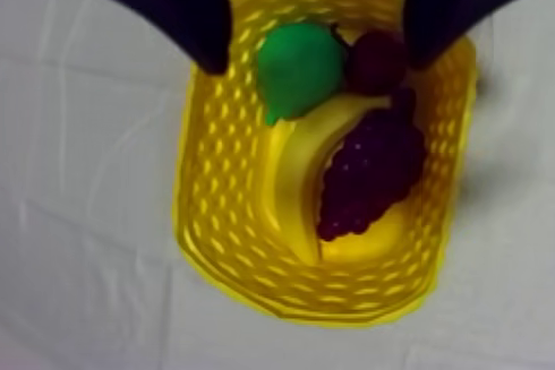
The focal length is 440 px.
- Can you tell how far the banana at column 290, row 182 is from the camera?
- 344 millimeters
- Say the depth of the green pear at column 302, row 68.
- 302 millimeters
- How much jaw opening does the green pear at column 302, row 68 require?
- 68 millimeters
